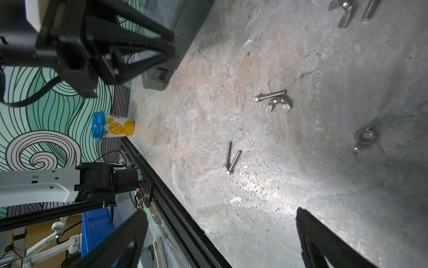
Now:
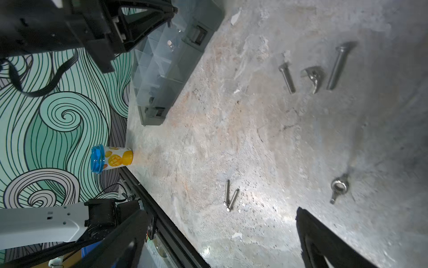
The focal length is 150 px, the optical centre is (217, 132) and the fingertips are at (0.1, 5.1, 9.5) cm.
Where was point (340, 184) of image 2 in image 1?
[366, 134]
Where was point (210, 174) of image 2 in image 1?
[211, 137]
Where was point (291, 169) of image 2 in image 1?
[305, 123]
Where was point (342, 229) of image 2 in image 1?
[362, 187]
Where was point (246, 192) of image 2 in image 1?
[250, 153]
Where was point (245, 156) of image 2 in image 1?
[252, 114]
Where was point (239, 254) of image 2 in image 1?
[236, 220]
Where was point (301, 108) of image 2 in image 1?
[325, 49]
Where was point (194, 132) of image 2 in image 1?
[198, 94]
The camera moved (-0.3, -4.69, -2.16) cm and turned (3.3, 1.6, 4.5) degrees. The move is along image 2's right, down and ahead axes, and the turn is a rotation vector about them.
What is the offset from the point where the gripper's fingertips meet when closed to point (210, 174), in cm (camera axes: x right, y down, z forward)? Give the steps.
In image 1: (211, 137)
Lens distortion: small, but non-square pixels can throw off triangulation
Depth by eye ≈ 27.0 cm
Right of the camera ≈ -1.2 cm
Down from the camera ≈ 7.0 cm
From the fingertips = (right, down, depth) − fingertips = (-1.2, 7.0, 27.0) − (0.1, 5.1, 9.5) = (-1.3, 1.9, 17.5) cm
Is that point where the fingertips would close? no
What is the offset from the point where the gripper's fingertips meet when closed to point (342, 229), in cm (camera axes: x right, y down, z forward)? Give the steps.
In image 1: (362, 187)
Lens distortion: small
Without the rotation = (362, 187) rotated by (-3.3, -1.6, -4.5) degrees = (361, 184)
Disparity in y = 184 − 229 = -45 px
Pixels from centre = 184 − 132 = 52 px
Depth = (focal length × move down − pixels from centre × move ahead) ÷ disparity = (150 × (-4.69) − 52 × (-2.16)) ÷ (-45) = (-703.5 − (-112.32)) ÷ (-45) = -591.18 ÷ (-45) = 13.1 cm
Right of the camera ≈ 10.9 cm
Down from the camera ≈ 7.9 cm
From the fingertips = (right, down, depth) − fingertips = (10.9, 7.9, 13.1) − (0.1, 5.1, 9.5) = (10.8, 2.8, 3.6) cm
Is that point where the fingertips would close? no
